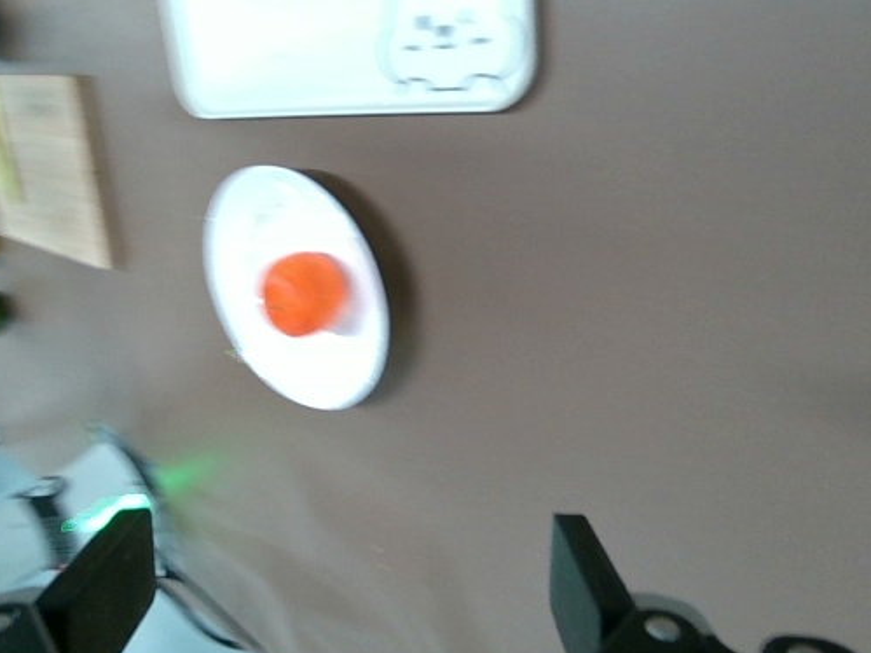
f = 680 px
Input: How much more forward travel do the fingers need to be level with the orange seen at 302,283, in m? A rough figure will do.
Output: Something like 0.39 m.
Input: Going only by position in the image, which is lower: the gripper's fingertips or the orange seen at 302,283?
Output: In the image, the gripper's fingertips appear lower than the orange seen at 302,283.
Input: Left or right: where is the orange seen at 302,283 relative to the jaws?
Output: Left, I think.
